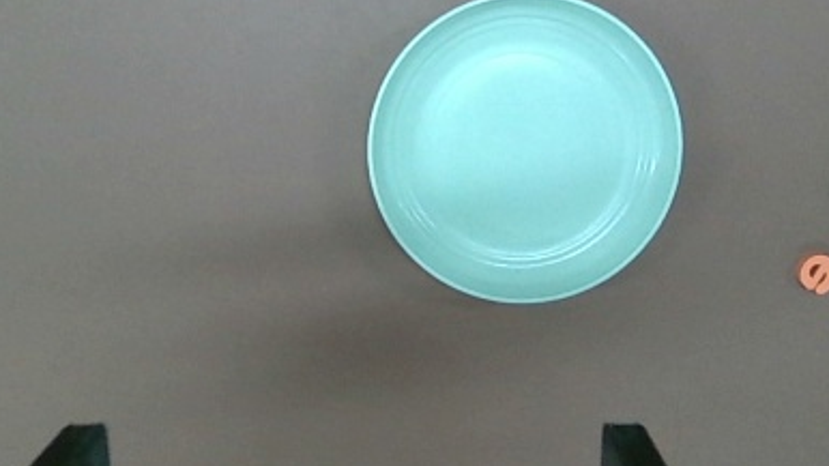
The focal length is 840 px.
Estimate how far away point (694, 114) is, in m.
0.544
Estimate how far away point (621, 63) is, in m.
0.527
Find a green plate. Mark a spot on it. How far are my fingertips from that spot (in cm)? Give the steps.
Where the fingertips would meet: pixel (358, 442), depth ≈ 16.4 cm
Green plate: pixel (525, 123), depth ≈ 53.8 cm
Ahead = object depth − fingertip depth = 53.8 − 16.4 = 37.4 cm
Right of the fingertips ≈ 8.4 cm
Down from the fingertips ≈ -6.5 cm
Total distance = √(ahead² + right² + down²) = √(37.4² + 8.4² + (-6.5)²) = 38.9 cm
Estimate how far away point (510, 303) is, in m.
0.556
